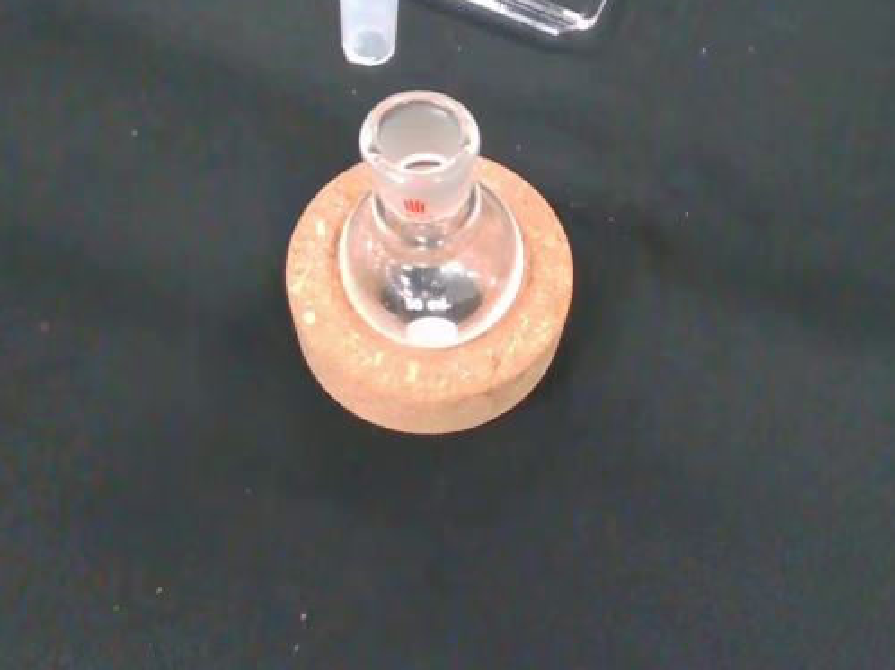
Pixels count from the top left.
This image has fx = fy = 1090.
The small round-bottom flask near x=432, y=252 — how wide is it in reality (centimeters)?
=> 4.3 centimetres.
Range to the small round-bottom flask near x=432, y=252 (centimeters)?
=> 27.6 centimetres.
